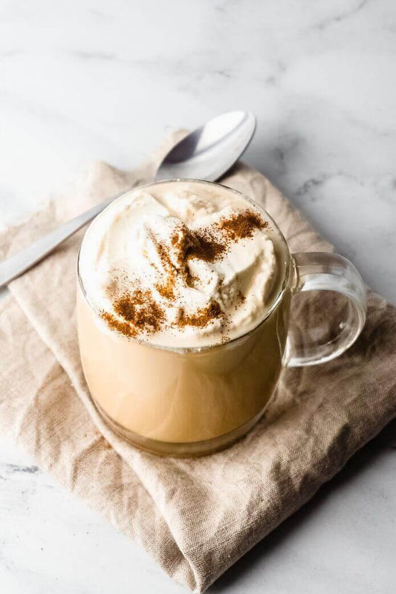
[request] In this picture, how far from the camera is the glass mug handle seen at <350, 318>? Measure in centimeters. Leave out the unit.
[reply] 55.9
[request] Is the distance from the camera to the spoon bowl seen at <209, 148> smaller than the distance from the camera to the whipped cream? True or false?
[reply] false
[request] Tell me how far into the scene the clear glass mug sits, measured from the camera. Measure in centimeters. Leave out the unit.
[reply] 49.7
